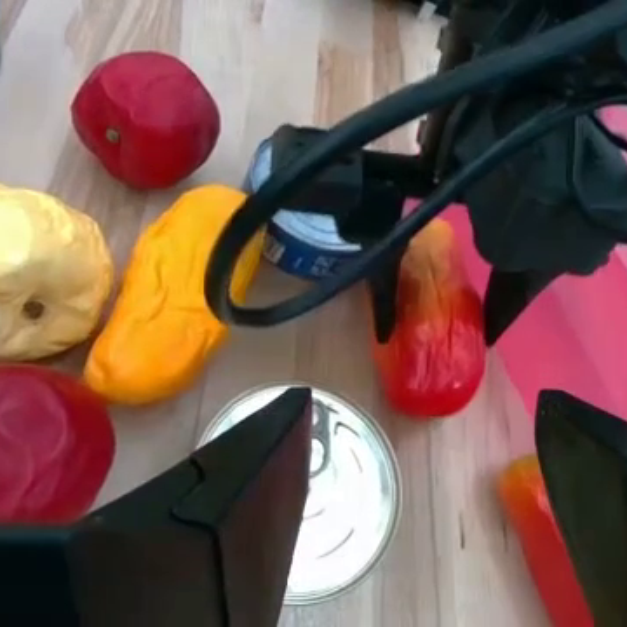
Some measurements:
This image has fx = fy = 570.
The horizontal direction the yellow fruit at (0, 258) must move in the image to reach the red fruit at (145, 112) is right.
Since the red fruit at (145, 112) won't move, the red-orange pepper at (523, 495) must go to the left in the image to meet it.
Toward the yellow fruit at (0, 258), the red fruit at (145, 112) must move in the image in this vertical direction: down.
